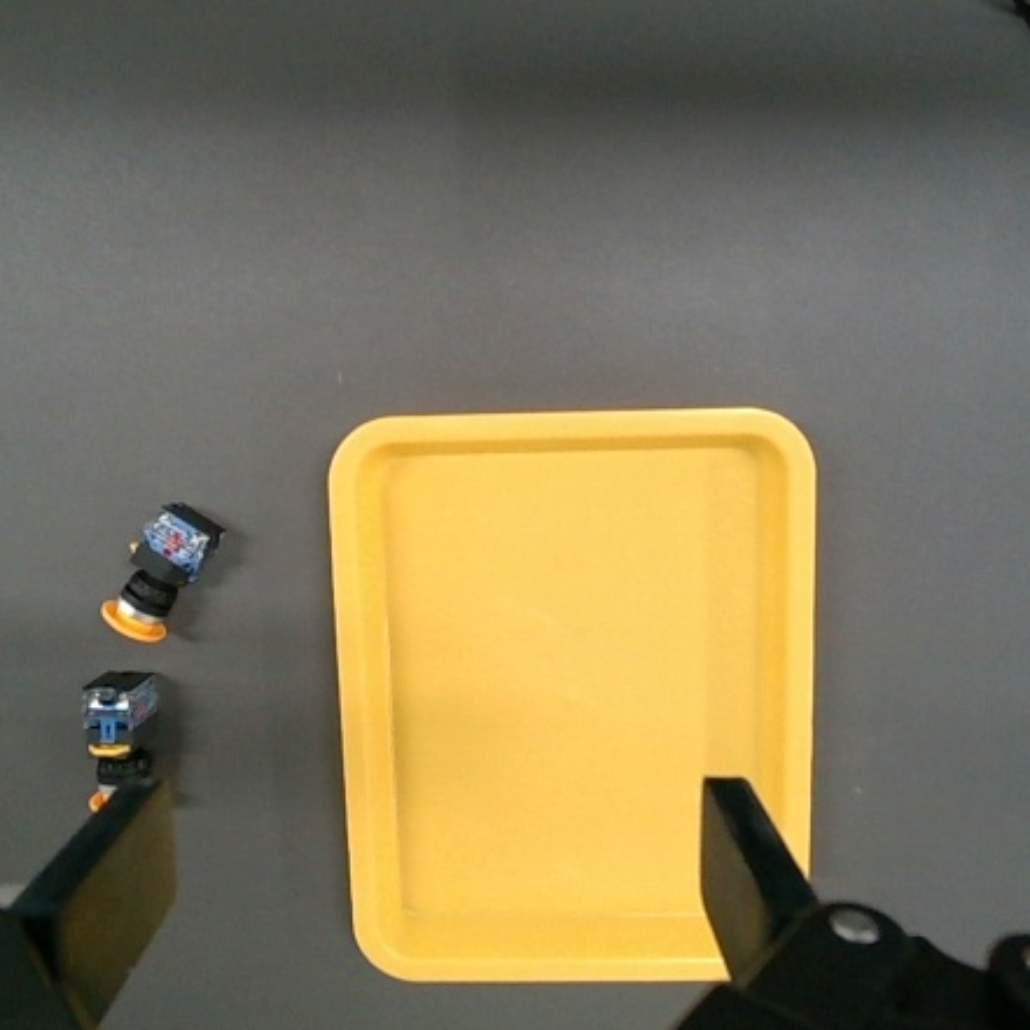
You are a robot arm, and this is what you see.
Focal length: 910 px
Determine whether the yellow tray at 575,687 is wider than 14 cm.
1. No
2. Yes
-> 2.
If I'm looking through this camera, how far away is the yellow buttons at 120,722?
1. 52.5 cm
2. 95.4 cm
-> 1.
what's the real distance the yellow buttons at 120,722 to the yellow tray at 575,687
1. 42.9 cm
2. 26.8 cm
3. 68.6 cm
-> 2.
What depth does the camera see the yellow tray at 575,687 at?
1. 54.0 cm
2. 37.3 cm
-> 1.
